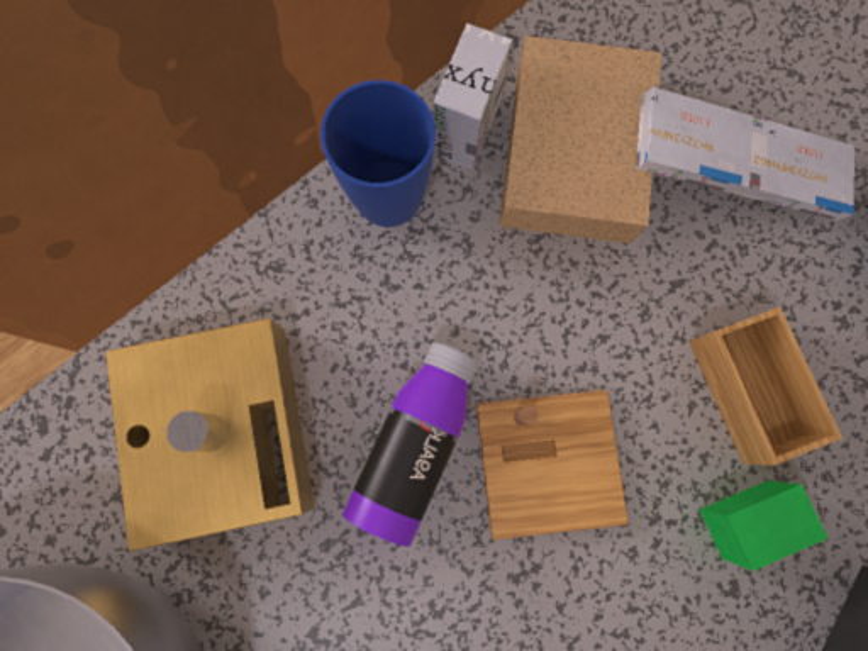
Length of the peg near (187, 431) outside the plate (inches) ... 1.3 inches
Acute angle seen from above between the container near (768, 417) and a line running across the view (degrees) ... 70 deg
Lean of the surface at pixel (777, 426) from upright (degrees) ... 90 deg
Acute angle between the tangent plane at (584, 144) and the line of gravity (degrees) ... 90 deg
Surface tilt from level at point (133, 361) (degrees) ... 0 deg
